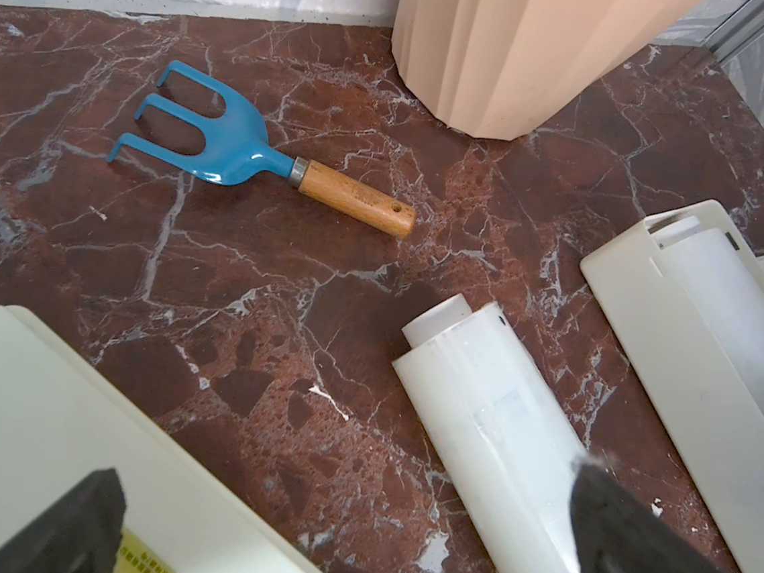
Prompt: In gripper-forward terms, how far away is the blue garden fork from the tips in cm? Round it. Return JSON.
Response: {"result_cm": 21}

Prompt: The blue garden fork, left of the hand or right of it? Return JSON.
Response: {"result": "left"}

